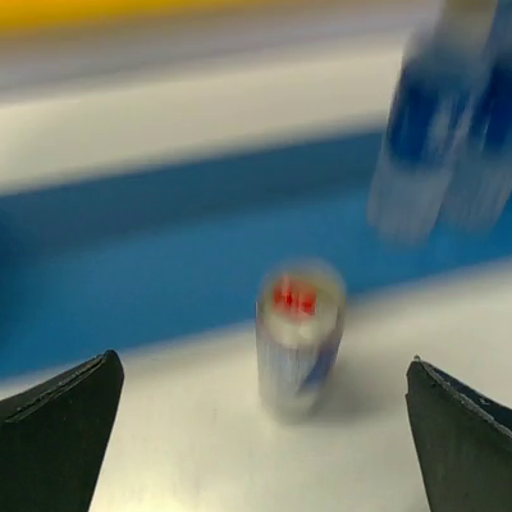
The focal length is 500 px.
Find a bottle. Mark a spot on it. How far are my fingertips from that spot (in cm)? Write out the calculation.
Where the fingertips would meet: at (262, 370), depth ≈ 14.9 cm
Bottle: at (447, 64), depth ≈ 31.7 cm
Forward = object depth - fingertip depth = 31.7 - 14.9 = 16.8 cm
Right of the fingertips ≈ 11.1 cm
Down from the fingertips ≈ -17.4 cm
Distance = √(forward² + right² + down²) = √(16.8² + 11.1² + (-17.4)²) = 26.6 cm
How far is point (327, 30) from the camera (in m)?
0.591
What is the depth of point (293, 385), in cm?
31.1
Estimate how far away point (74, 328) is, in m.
0.410
